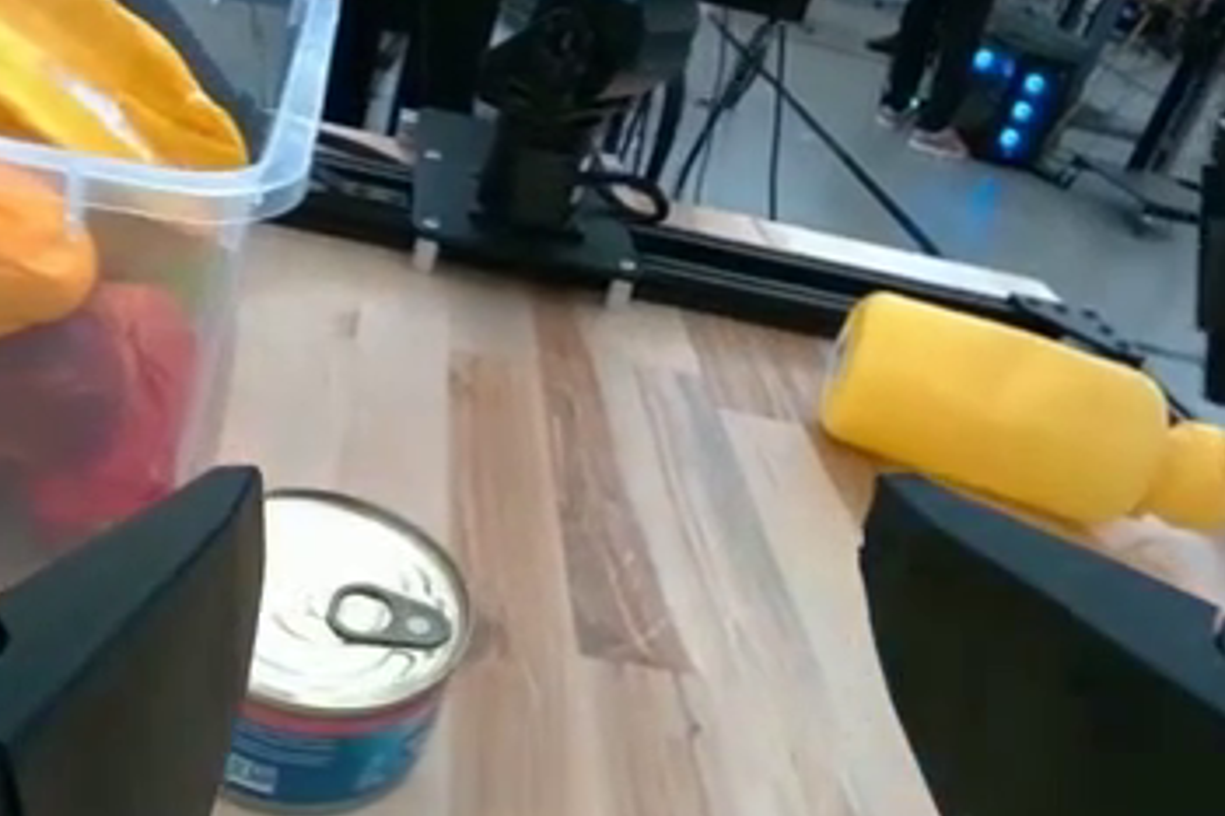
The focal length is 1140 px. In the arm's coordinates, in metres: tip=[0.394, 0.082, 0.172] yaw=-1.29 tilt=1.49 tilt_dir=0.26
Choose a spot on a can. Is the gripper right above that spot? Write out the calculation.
Can: pixel (365, 600)
Where the gripper would land: below the picture
Error right in the picture ~ -0.005 m
Error up in the picture ~ 0.161 m
Picture right, in the arm's axes = (cos(yaw), sin(yaw)) = (cos(-1.29), sin(-1.29)) = (0.277, -0.961)
Picture up, in the arm's axes = (-sin(yaw), cos(yaw)) = (0.961, 0.277)
Move = error right * picture right + error up * picture up = -0.005 * (0.277, -0.961) + 0.161 * (0.961, 0.277) = (0.153, 0.049) m
Target = tip + move = (0.394, 0.082) + (0.153, 0.049) = (0.547, 0.131) m
Distance to move = sqrt(0.153**2 + 0.049**2) = 0.161 m
Lined up (within 0.02 m)? 0.161 >= 0.02, so no
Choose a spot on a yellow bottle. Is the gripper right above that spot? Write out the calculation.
Yellow bottle: pixel (964, 400)
Where the gripper would land: below the picture
Error right in the picture ~ 0.248 m
Error up in the picture ~ 0.349 m
Picture right, in the arm's axes = (cos(yaw), sin(yaw)) = (cos(-1.29), sin(-1.29)) = (0.277, -0.961)
Picture up, in the arm's axes = (-sin(yaw), cos(yaw)) = (0.961, 0.277)
Move = error right * picture right + error up * picture up = 0.248 * (0.277, -0.961) + 0.349 * (0.961, 0.277) = (0.404, -0.142) m
Target = tip + move = (0.394, 0.082) + (0.404, -0.142) = (0.798, -0.060) m
Distance to move = sqrt(0.404**2 + (-0.142)**2) = 0.428 m
Lined up (within 0.02 m)? 0.428 >= 0.02, so no
